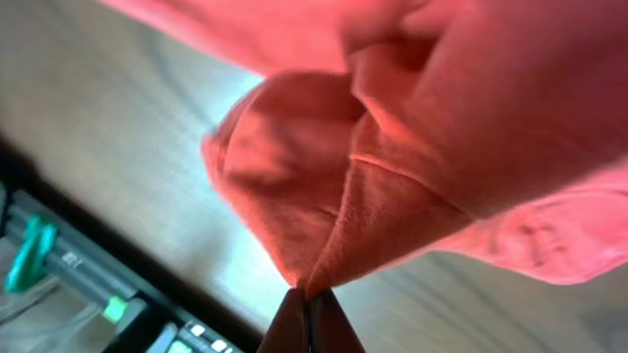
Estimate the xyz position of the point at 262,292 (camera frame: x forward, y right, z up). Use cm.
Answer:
(29.7, -3.9, -8.8)

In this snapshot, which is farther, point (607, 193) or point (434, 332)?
point (434, 332)

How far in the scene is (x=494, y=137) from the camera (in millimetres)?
205

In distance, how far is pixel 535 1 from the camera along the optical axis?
18.5 cm

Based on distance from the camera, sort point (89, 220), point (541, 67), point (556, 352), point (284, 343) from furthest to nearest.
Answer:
point (89, 220), point (556, 352), point (541, 67), point (284, 343)

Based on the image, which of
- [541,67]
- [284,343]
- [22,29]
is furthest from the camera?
[22,29]

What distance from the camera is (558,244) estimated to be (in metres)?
0.216

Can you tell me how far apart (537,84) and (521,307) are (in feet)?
0.449

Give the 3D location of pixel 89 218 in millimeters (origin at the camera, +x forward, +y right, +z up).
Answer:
(319, -185, -35)

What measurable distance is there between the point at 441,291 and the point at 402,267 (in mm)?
29

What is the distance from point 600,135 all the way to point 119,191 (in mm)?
312

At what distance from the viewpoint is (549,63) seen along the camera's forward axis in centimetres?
19.2

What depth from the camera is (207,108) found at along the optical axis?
256 millimetres

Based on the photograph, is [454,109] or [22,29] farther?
[22,29]

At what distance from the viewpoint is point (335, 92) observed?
0.220m

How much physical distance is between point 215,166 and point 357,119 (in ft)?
0.338

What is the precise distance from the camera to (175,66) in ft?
0.826

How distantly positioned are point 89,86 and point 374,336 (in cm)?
27.1

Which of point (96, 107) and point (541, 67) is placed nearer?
point (541, 67)

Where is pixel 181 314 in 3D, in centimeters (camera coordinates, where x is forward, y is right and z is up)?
(30.3, -10.3, -10.7)

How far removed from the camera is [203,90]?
0.828 feet

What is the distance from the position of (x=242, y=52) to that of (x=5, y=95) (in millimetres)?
208

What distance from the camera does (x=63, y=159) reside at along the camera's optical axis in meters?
0.306
